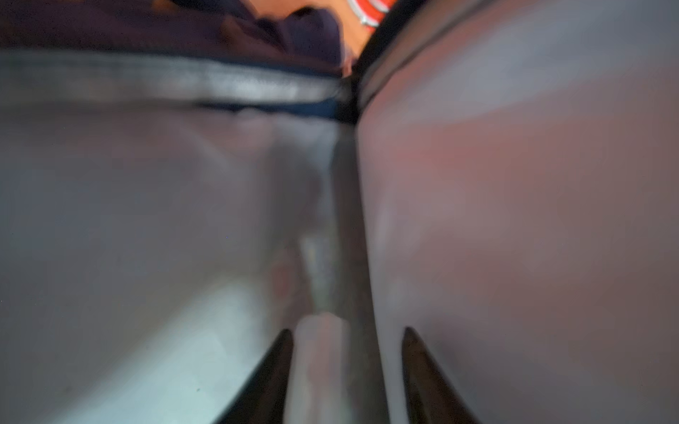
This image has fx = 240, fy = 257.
<question>From where this photo was taken, how far away is the spot at x=432, y=399, in millimeters? A rough figure will do. Answer in a sentence.</question>
<answer>The spot at x=432, y=399 has a depth from the camera of 62 millimetres.</answer>
<question>Can you tell how far the spot at x=364, y=24 is from the camera, in millimeters? A rough figure will do. Answer in a sentence.</question>
<answer>Measured from the camera, the spot at x=364, y=24 is 344 millimetres away.</answer>
<question>Could you work out the distance between the spot at x=432, y=399 and the spot at x=458, y=401, in millimeters? A rough figure will do. Answer in a sentence.</question>
<answer>The distance separating the spot at x=432, y=399 and the spot at x=458, y=401 is roughly 6 millimetres.</answer>
<question>Note to self: check how much farther the spot at x=398, y=336 is from the camera than the spot at x=458, y=401. In millimeters, please. A rough figure will do. Answer in a sentence.</question>
<answer>The depth offset of the spot at x=398, y=336 relative to the spot at x=458, y=401 is 62 millimetres.</answer>
<question>I want to know how far the spot at x=277, y=385 is from the camera. In millimeters, please. A rough figure will do. Answer in a sentence.</question>
<answer>Along the camera's viewing axis, the spot at x=277, y=385 is 78 millimetres out.</answer>
